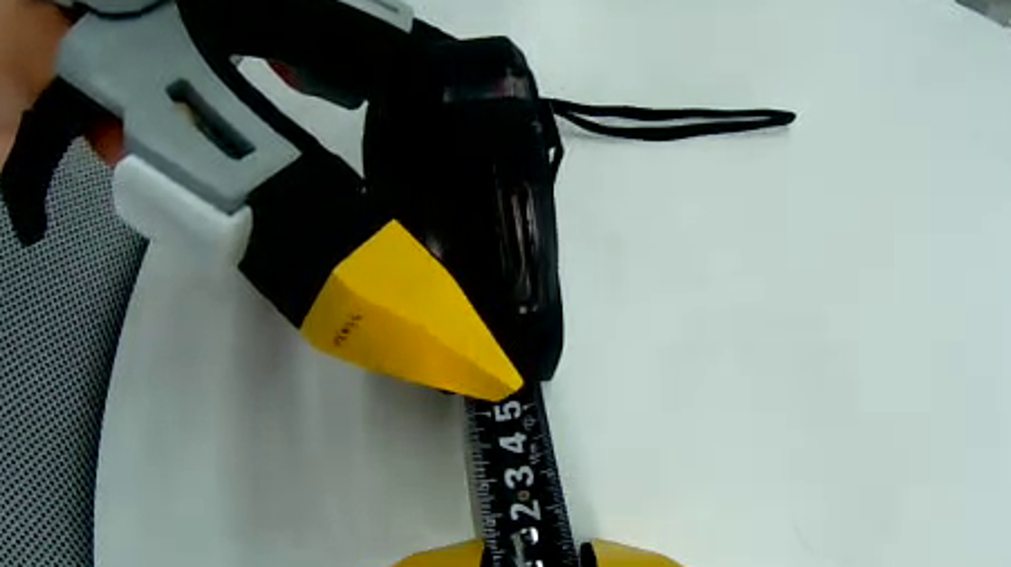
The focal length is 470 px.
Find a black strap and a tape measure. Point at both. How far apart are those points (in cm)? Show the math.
Black strap: pixel (702, 119), depth ≈ 20.8 cm
Tape measure: pixel (518, 500), depth ≈ 11.7 cm
Gap in the image plane ≈ 16.7 cm
Depth gap = 20.8 - 11.7 = 9.1 cm
Total distance = √(gap in the image plane² + depth gap²) = √(16.7² + 9.1²) = 19.0 cm
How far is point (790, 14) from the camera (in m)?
0.29
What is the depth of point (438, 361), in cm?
9.5
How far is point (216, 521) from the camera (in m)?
0.13
